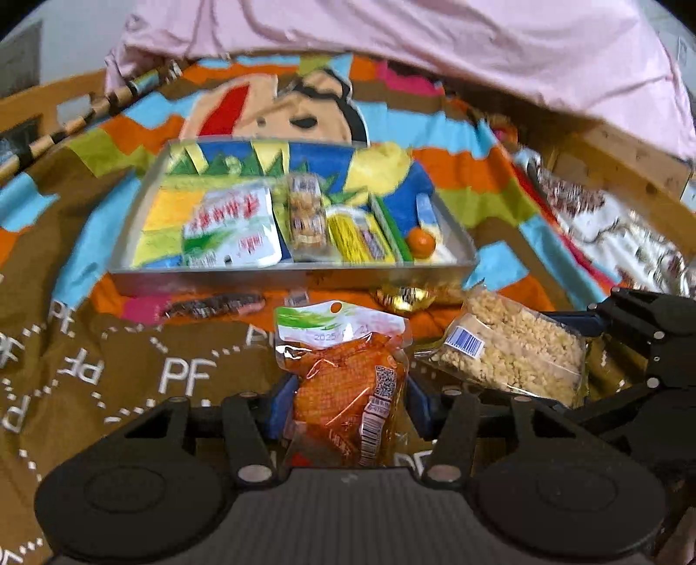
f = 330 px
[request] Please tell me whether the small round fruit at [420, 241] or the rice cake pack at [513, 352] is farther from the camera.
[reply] The small round fruit.
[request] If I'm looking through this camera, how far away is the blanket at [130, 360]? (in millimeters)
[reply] 165 mm.
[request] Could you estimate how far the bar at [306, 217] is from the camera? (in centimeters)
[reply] 29.7 cm.
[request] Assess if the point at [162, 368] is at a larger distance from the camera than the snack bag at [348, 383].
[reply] Yes.
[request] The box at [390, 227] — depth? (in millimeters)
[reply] 341 mm.
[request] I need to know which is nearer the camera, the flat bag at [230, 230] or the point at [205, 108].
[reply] The flat bag at [230, 230].
